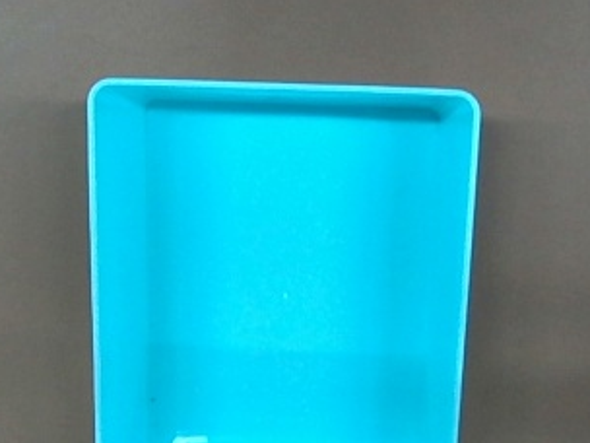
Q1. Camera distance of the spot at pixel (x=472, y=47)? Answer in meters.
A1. 0.548 m.

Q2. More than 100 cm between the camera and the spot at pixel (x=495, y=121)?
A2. No.

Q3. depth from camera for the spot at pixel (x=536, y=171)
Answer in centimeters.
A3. 55.8 cm.

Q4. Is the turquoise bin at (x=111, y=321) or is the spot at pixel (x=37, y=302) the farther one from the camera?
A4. The spot at pixel (x=37, y=302).

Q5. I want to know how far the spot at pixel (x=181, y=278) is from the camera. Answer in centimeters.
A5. 58.1 cm.

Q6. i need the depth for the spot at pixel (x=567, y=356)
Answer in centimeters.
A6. 57.5 cm.

